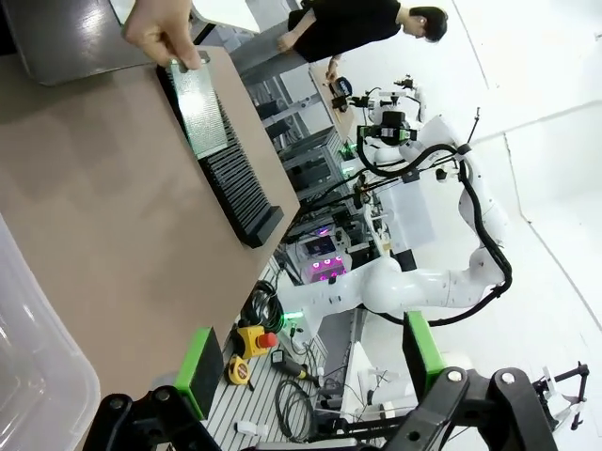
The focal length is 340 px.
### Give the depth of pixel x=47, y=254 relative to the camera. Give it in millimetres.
Measured from the camera, pixel x=47, y=254 is 335 millimetres away.

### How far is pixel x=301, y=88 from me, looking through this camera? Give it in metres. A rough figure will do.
Seen from the camera, pixel x=301, y=88 lies at a depth of 4.11 metres.

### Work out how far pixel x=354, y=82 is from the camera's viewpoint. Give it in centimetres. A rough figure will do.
From where the picture was taken, pixel x=354, y=82 is about 400 centimetres away.

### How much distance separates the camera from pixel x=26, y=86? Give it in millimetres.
Relative to the camera, pixel x=26, y=86 sits at a depth of 335 millimetres.

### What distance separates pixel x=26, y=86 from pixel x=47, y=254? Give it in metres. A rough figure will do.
As the crow flies, pixel x=26, y=86 to pixel x=47, y=254 is 0.24 metres.

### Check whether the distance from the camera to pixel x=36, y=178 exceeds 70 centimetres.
No

